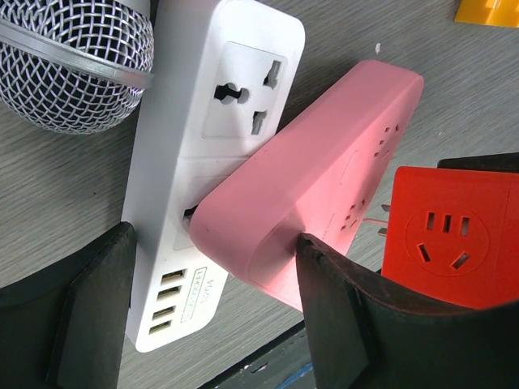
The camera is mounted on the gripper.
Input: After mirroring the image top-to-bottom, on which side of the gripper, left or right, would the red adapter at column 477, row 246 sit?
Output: right
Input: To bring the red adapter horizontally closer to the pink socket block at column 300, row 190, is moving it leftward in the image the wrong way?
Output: no
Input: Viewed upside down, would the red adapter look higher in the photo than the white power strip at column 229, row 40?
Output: yes
